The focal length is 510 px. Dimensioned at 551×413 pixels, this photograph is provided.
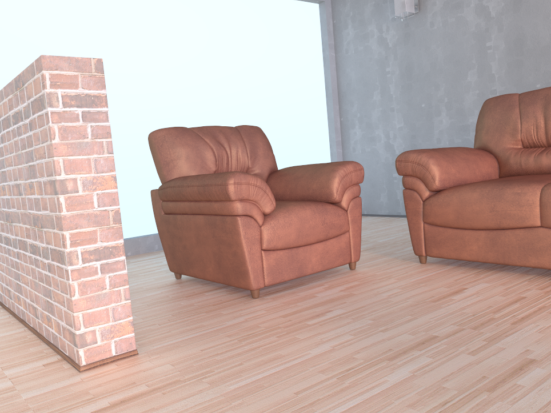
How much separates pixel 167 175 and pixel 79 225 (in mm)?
1228

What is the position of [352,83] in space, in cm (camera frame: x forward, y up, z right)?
(542, 132, 82)

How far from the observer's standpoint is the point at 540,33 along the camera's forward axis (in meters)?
3.89

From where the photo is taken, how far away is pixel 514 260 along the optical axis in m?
2.46

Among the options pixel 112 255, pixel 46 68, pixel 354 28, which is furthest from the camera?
pixel 354 28

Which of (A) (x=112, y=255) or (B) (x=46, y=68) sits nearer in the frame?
(B) (x=46, y=68)

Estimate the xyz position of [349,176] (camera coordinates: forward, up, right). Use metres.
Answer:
(2.83, 0.17, 0.41)

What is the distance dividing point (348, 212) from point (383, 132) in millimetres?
2550

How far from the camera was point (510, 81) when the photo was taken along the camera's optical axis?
13.5ft

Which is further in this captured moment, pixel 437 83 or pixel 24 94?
pixel 437 83

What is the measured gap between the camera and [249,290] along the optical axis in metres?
2.64

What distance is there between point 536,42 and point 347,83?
1.99m

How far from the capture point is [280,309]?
88.7 inches

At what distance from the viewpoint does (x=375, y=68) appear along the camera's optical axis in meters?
5.15

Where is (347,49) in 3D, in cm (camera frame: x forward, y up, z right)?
(541, 167, 77)

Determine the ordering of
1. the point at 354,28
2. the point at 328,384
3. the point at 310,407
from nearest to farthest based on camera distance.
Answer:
1. the point at 310,407
2. the point at 328,384
3. the point at 354,28

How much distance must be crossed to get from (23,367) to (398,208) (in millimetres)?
3995

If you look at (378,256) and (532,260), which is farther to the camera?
(378,256)

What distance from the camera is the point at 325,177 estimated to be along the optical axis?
2.83 meters

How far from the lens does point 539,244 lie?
7.73ft

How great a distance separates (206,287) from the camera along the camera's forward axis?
2793 millimetres

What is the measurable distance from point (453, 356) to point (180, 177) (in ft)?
5.52

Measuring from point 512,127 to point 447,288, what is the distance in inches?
51.5
